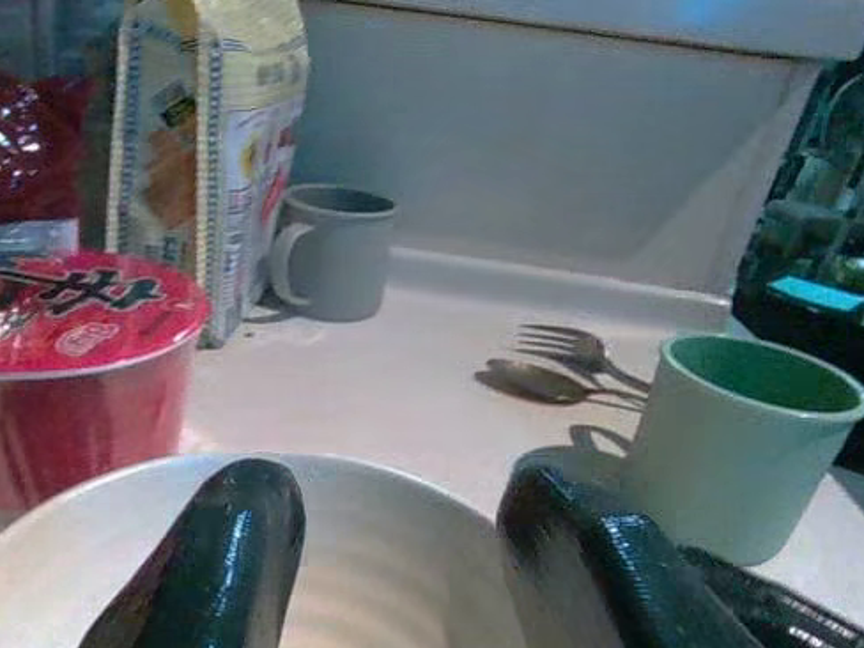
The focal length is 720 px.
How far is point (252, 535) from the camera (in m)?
0.076
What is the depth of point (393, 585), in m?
0.228
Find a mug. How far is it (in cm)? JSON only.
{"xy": [333, 239], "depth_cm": 49.3}
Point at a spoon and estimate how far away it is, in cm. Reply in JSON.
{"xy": [539, 381], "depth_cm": 46.6}
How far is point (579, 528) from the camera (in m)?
0.078
